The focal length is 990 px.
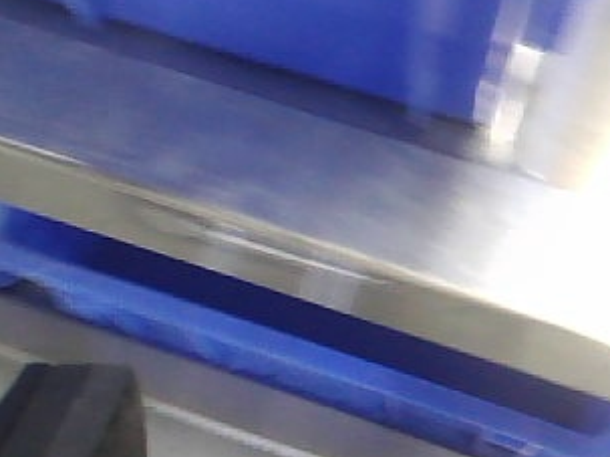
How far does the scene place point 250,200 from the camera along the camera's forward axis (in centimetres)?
27.3

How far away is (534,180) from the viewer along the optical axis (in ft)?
0.89

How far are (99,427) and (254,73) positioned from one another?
0.20m

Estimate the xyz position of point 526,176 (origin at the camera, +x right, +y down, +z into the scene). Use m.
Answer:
(0.062, -0.014, 0.274)

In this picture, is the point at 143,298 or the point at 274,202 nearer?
the point at 274,202

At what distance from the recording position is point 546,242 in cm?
26.3

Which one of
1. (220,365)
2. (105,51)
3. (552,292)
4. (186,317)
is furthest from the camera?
(220,365)

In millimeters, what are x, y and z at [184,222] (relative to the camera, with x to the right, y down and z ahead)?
(-33, -2, 283)

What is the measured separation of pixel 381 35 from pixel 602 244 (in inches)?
3.20

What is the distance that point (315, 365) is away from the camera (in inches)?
25.63

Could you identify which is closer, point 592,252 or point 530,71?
point 592,252

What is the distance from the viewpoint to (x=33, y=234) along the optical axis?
2.313ft

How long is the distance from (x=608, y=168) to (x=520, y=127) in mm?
29

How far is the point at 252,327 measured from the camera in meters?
0.66

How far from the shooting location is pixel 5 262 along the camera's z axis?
0.70 metres

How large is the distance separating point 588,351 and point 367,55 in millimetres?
98

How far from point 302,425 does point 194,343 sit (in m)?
0.11

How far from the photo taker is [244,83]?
290 millimetres

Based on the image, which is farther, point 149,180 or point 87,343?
point 87,343

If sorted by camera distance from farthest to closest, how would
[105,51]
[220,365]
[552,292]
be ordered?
[220,365], [105,51], [552,292]

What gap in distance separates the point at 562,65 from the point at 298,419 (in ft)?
1.82

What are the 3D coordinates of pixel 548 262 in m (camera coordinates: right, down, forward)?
(0.064, 0.009, 0.261)

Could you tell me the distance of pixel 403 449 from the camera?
2.535ft
